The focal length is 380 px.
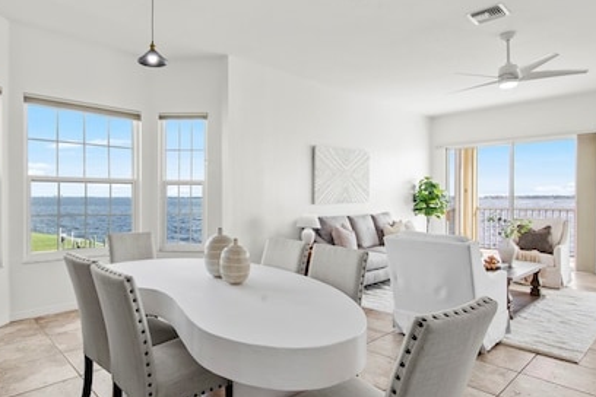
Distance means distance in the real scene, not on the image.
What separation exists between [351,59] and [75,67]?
10.4 ft

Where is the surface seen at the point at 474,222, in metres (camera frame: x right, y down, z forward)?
(3.50, 0.52, 8.57)

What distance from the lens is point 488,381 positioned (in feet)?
9.25

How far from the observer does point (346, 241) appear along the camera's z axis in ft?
17.1

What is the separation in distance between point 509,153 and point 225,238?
698 centimetres

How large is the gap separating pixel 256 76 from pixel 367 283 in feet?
9.94

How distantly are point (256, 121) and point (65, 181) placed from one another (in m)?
2.35

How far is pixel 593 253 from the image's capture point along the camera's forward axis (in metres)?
6.88

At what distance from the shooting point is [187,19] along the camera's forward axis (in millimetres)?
3510

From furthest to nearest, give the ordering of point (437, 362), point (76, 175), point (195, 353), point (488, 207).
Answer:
point (488, 207) > point (76, 175) > point (195, 353) > point (437, 362)

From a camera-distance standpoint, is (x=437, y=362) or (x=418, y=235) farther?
(x=418, y=235)

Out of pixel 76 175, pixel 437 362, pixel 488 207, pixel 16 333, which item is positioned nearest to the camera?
pixel 437 362

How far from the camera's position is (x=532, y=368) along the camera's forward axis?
3.08 meters

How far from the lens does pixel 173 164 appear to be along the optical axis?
14.9ft

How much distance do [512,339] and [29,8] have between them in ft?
16.8

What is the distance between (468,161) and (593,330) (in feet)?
16.6

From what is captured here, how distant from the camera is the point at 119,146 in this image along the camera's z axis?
4.24 m

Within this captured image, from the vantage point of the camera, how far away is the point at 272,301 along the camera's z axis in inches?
70.0

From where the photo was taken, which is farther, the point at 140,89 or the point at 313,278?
the point at 140,89

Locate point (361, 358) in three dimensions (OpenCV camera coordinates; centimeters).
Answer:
(22, 58, 142)

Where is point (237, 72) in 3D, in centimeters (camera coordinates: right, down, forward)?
(-76, -150, 460)

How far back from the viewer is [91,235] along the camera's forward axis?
4.00 metres

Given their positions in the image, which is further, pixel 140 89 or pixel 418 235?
pixel 140 89
